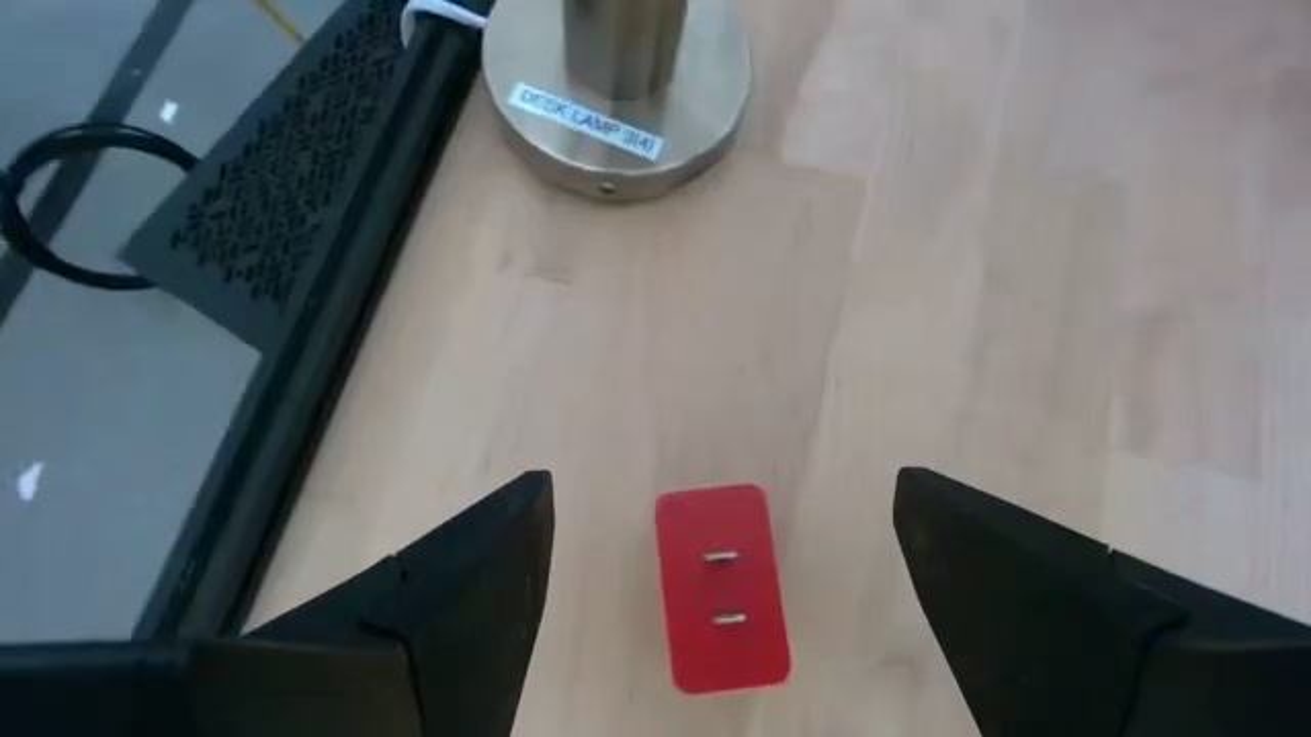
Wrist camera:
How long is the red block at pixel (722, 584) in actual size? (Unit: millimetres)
44 millimetres
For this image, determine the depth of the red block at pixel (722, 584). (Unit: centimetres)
15.1 centimetres
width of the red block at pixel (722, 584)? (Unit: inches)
1.0 inches
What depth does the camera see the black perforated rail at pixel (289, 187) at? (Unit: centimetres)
56.0 centimetres
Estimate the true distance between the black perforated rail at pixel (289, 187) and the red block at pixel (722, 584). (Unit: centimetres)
56.5 centimetres
